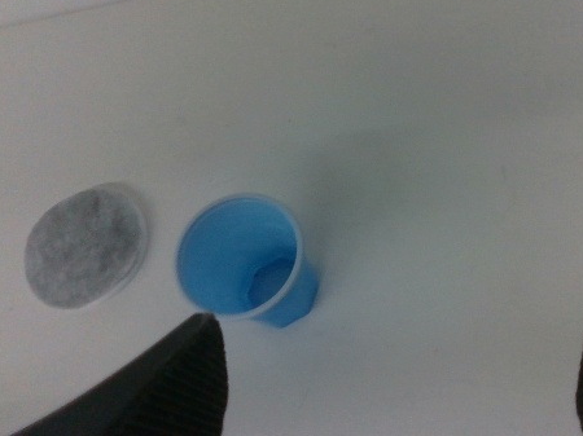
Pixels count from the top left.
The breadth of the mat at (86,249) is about 91 mm.
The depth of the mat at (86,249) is 414 mm.
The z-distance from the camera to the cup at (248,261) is 365 mm.
